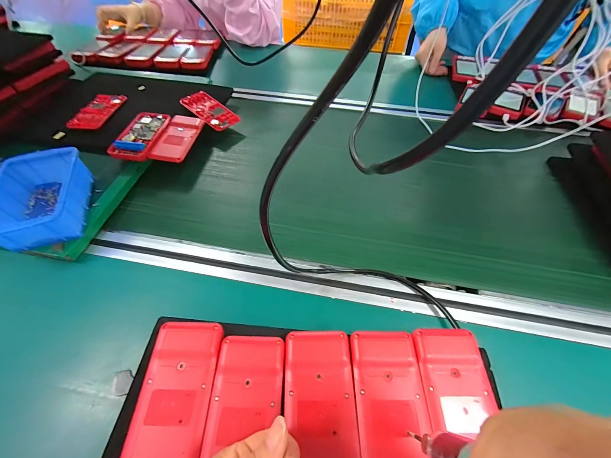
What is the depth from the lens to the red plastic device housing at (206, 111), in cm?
52.5
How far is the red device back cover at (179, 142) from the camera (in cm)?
46.6
